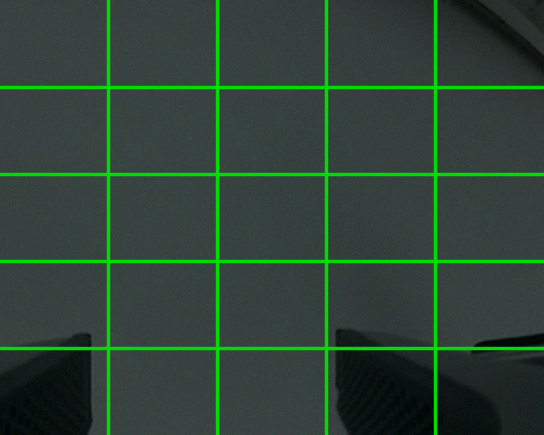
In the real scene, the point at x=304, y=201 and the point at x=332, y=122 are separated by 0.244 meters, point to point.
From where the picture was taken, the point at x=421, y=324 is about 0.698 meters away.
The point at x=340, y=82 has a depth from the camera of 0.812 meters.
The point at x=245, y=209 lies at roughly 0.605 meters from the camera.
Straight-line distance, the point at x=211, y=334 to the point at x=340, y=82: 0.725 meters.
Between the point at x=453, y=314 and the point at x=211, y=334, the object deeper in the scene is the point at x=453, y=314.
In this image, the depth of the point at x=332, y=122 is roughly 0.756 meters.
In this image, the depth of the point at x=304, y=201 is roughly 0.662 meters.
